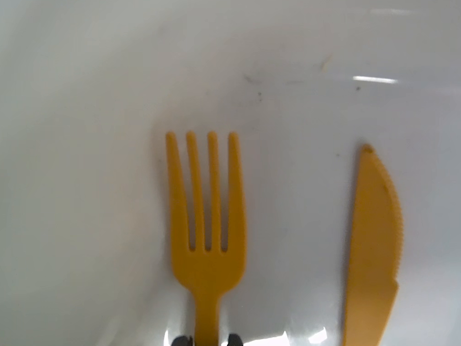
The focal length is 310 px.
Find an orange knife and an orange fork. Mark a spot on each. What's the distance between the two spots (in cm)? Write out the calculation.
Orange knife: pixel (376, 230), depth ≈ 8.7 cm
Orange fork: pixel (208, 271), depth ≈ 9.2 cm
Gap across the image ≈ 4.9 cm
Depth gap = 9.2 − 8.7 = 0.5 cm
Distance = √(gap across the image² + depth gap²) = √(4.9² + 0.5²) = 4.9 cm
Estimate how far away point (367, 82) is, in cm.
7.8
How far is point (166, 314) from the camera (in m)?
0.098
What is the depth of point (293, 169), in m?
0.086
